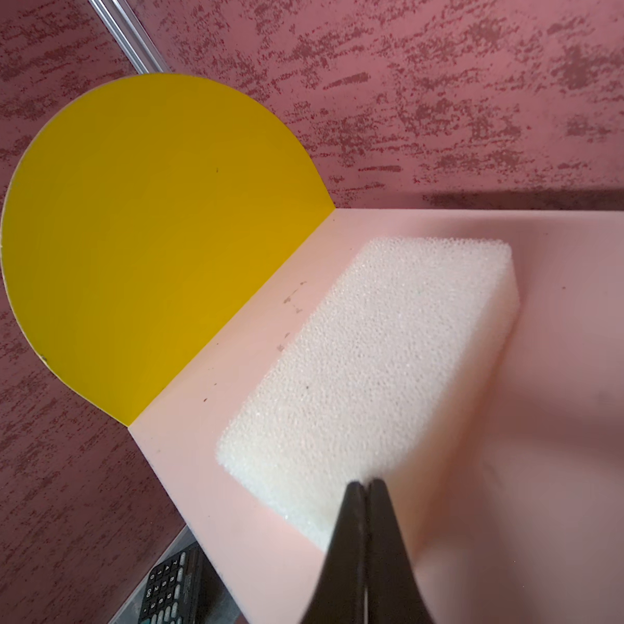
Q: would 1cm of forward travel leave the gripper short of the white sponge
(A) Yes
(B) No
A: (A)
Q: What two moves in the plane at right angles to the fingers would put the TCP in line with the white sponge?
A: Right: 0.2cm, up: 0.7cm
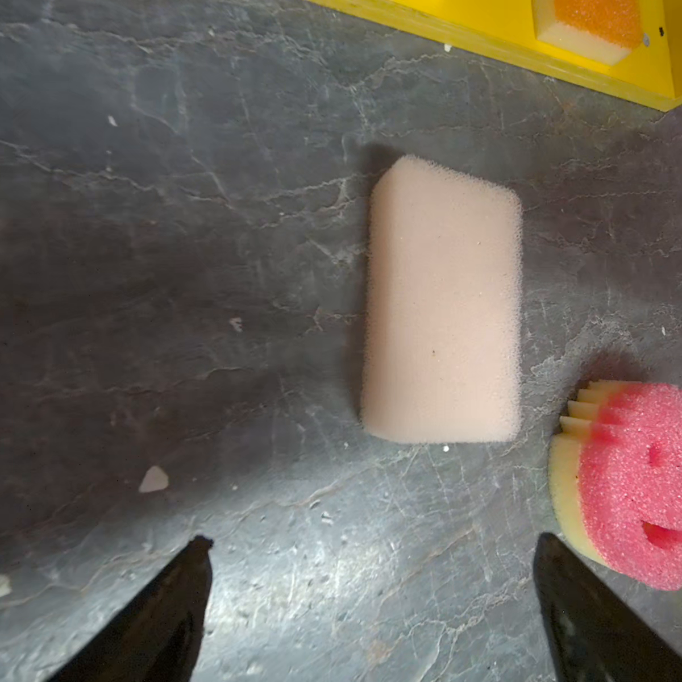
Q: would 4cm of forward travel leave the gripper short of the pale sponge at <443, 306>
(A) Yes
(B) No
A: (A)
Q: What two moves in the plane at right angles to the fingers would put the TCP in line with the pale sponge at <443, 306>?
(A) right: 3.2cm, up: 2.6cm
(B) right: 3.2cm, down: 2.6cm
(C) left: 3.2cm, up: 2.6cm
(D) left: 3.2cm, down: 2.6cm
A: (A)
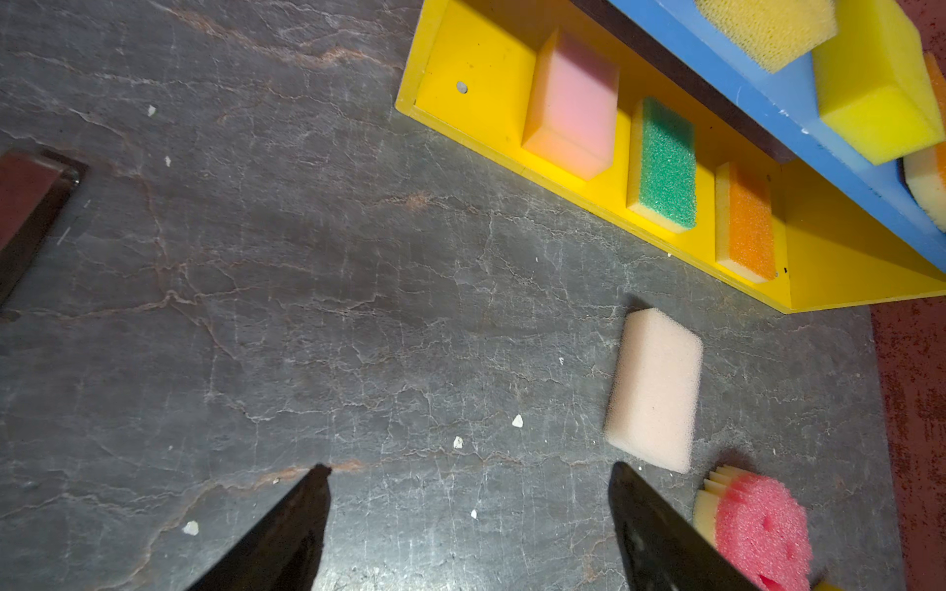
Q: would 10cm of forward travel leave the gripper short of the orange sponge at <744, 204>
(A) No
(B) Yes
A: (B)
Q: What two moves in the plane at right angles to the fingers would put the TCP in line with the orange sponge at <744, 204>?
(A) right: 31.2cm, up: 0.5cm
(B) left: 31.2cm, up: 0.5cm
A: (A)
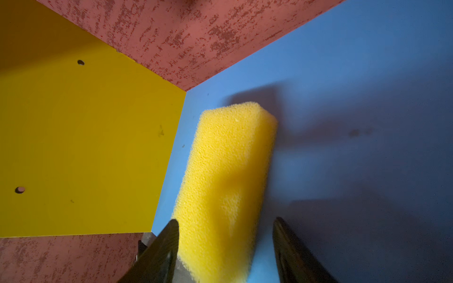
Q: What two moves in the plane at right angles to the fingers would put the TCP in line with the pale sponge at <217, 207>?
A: Left: 0.2cm, up: 0.4cm
